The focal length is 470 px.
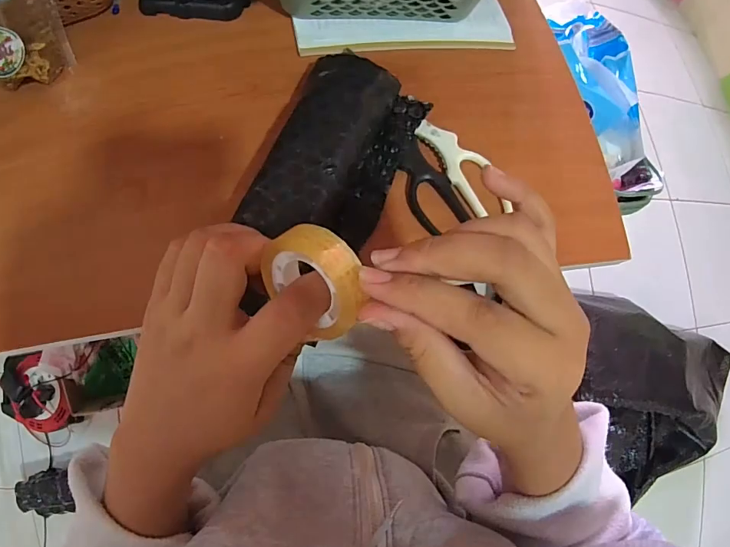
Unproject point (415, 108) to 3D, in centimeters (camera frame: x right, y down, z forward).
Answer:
(4.2, -13.2, 36.2)

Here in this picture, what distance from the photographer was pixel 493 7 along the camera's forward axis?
1.360 ft

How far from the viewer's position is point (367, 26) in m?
0.39

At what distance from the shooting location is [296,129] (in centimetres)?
32.1

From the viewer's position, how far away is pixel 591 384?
2.875ft

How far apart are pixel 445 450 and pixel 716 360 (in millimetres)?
1111

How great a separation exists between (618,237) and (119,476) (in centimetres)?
43.3

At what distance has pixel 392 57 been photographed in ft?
1.29

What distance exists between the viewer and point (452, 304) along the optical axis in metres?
0.17

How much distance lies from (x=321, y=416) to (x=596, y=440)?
299 mm

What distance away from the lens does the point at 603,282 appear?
116.8 centimetres

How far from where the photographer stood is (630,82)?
1.483 ft

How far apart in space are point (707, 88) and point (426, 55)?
174.9 cm

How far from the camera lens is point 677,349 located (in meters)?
0.94

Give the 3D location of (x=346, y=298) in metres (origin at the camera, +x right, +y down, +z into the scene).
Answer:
(-0.007, 0.010, 0.182)

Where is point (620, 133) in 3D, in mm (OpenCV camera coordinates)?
(286, -164, 459)
